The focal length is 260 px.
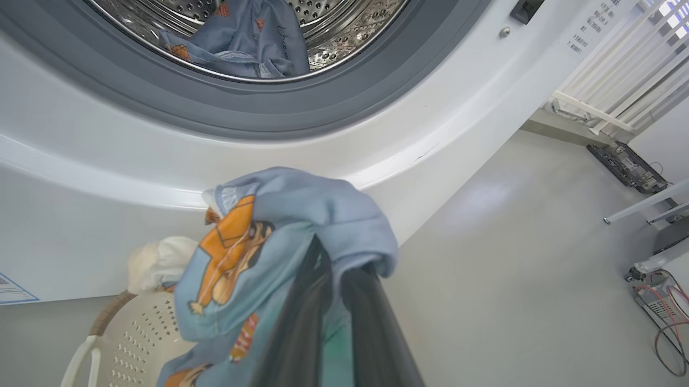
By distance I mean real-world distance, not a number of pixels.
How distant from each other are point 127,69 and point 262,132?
10.3cm

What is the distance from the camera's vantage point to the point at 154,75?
7.85 inches

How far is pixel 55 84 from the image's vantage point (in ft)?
0.52

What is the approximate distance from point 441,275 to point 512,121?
0.41m

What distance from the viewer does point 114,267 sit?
31.8 cm

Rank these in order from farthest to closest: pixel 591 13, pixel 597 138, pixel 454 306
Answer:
pixel 597 138, pixel 454 306, pixel 591 13

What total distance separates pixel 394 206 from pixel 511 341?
1.396 feet

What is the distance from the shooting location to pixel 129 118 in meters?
0.19

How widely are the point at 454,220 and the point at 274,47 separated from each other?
2.004 ft

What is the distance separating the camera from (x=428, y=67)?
225mm

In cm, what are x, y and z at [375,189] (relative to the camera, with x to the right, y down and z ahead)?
(4.0, 0.4, 31.9)

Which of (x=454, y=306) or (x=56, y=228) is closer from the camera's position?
(x=56, y=228)

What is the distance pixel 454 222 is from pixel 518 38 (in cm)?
56.1

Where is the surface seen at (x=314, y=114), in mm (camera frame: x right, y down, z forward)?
(-25, -64, 233)

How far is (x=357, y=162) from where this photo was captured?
11.63 inches

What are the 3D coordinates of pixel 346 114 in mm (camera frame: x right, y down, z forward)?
(3, -66, 241)

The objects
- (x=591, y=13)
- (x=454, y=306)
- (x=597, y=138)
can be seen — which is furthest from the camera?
(x=597, y=138)

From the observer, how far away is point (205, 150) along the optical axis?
23.4cm

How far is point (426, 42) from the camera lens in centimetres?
20.6

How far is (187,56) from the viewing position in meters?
0.26

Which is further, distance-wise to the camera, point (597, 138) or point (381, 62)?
point (597, 138)

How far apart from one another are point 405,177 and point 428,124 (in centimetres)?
6.9
